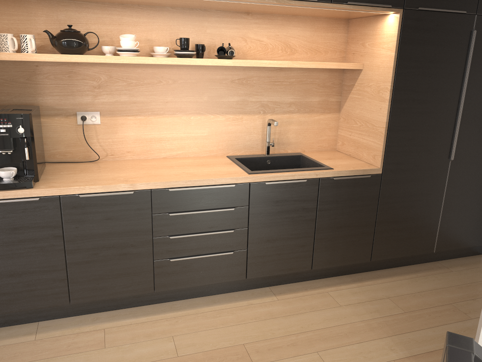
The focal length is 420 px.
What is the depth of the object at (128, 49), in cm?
260.3
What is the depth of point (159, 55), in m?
2.76
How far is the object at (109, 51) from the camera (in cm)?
265.5
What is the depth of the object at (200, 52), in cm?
284.3
